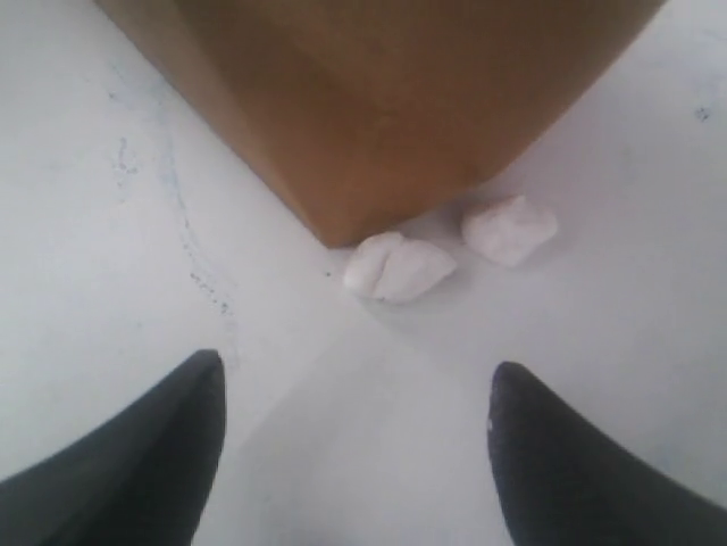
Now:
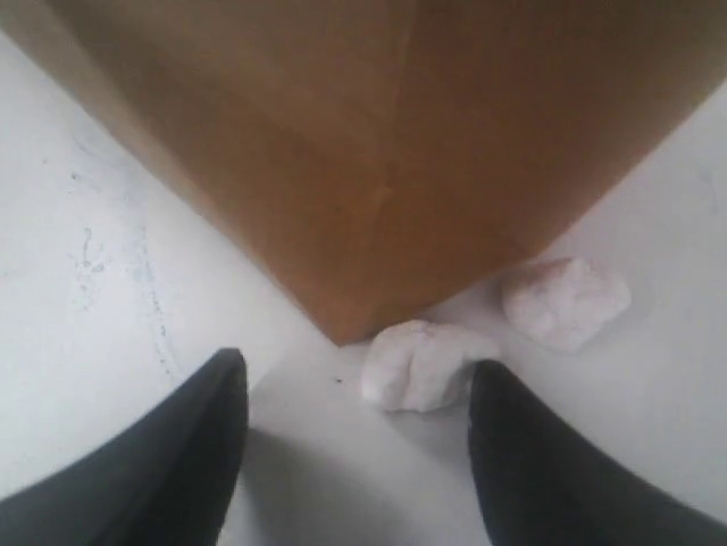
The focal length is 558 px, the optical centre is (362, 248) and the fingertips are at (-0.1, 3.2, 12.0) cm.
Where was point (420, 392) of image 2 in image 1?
[393, 285]
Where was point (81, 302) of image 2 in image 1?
[118, 196]
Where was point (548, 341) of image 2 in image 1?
[494, 257]
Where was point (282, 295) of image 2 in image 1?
[282, 204]
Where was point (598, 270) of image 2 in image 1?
[533, 203]
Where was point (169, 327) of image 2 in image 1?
[192, 221]
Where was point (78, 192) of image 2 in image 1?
[116, 109]
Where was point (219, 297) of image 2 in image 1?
[232, 202]
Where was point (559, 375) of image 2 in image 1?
[500, 282]
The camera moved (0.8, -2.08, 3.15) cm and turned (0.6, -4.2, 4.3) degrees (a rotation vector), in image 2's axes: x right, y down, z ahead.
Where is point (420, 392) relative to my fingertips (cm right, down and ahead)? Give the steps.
Match in image 1: (393, 285)
Lens distortion: small
With the camera's turn undone = (393, 285) rotated by (-0.6, 4.2, -4.3) degrees = (437, 287)
Shift in y = 287 − 392 = -105 px
Pixels from centre = 287 − 248 = 39 px
Depth = (focal length × move down − pixels from centre × move ahead) ÷ shift = (558 × (-2.08) − 39 × 3.15) ÷ (-105) = (-1160.64 − 122.85) ÷ (-105) = -1283.49 ÷ (-105) = 12.2 cm
Right of the camera = (x − centre x) × depth ÷ focal length = (420 − 362) × 12.2 ÷ 558 = 1.3 cm
Down from the camera = (y − centre y) × depth ÷ focal length = (392 − 248) × 12.2 ÷ 558 = 3.1 cm
Offset = (right, down, depth) − fingertips = (1.3, 3.1, 12.2) − (-0.1, 3.2, 12.0) = (1.4, -0.1, 0.2) cm
Would the fingertips close on that exact spot? yes
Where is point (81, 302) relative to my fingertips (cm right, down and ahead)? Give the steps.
Match in image 1: (118, 196)
Lens distortion: small
With the camera's turn undone = (118, 196) rotated by (-0.6, 4.2, -4.3) degrees = (163, 220)
Shift in x = 163 − 81 = 82 px
Pixels from centre = 163 − 362 = -199 px
Depth = (focal length × move right − pixels from centre × move ahead) ÷ shift = (558 × 0.8 − (-199) × 3.15) ÷ 82 = (446.4 − (-626.85)) ÷ 82 = 1073.25 ÷ 82 = 13.1 cm
Right of the camera = (x − centre x) × depth ÷ focal length = (81 − 362) × 13.1 ÷ 558 = -6.6 cm
Down from the camera = (y − centre y) × depth ÷ focal length = (302 − 248) × 13.1 ÷ 558 = 1.3 cm
Offset = (right, down, depth) − fingertips = (-6.6, 1.3, 13.1) − (-0.1, 3.2, 12.0) = (-6.5, -1.9, 1.1) cm
Would the fingertips close on that exact spot? no
